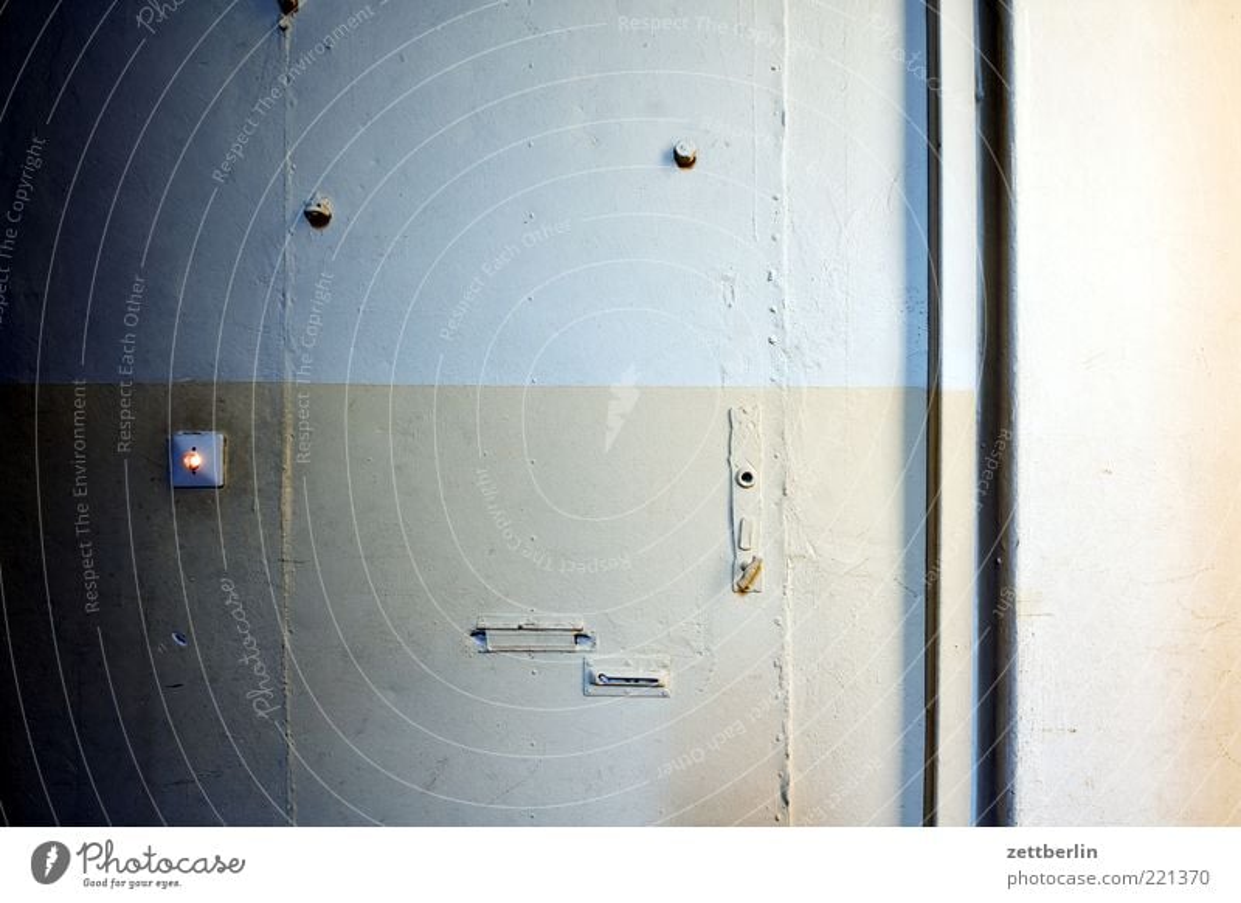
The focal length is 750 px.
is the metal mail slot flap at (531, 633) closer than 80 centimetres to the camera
no
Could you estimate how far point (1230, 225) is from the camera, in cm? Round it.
116 centimetres
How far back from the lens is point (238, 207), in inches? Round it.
46 inches
